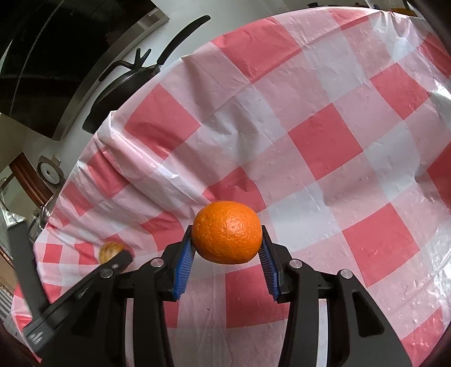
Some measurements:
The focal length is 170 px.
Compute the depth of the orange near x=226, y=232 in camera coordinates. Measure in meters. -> 0.089 meters
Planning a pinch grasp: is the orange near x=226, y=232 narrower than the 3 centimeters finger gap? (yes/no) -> no
